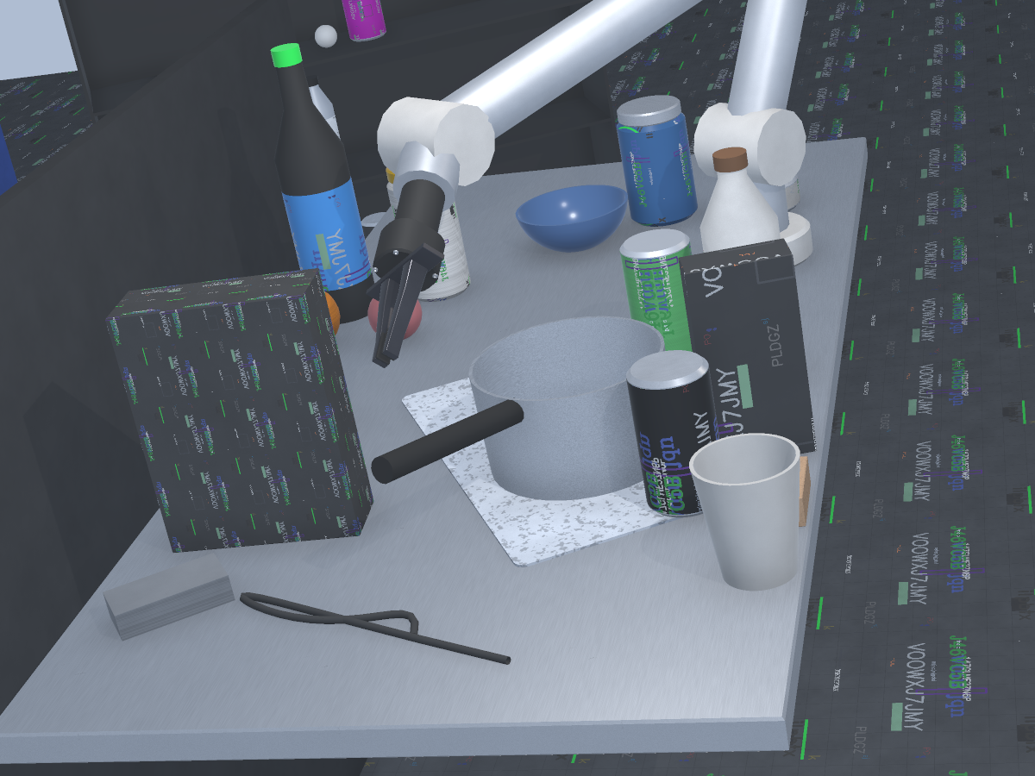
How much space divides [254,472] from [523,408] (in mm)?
233

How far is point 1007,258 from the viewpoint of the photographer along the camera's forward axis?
363.6cm

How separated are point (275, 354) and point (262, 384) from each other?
3.0 centimetres

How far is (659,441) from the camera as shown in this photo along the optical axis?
4.811 feet

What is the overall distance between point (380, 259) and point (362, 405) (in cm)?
18.1

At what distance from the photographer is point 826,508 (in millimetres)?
2869

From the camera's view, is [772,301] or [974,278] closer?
[772,301]

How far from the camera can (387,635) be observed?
141.4 cm

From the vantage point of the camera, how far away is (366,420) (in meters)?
1.784

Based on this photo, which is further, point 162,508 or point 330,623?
point 162,508

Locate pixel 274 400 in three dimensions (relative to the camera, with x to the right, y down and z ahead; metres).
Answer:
(-0.199, 0.010, 1.524)

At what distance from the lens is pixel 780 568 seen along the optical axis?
1.373 m

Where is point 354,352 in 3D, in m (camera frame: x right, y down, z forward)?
(-0.171, -0.038, 1.947)

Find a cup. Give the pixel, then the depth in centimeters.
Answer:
(751, 510), 134.1 centimeters

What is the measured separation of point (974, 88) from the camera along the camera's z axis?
4658 millimetres

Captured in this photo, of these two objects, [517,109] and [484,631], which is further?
[517,109]

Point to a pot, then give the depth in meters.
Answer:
[548,430], 1.530 meters

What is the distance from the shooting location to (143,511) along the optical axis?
74.93 inches

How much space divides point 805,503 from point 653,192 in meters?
0.728
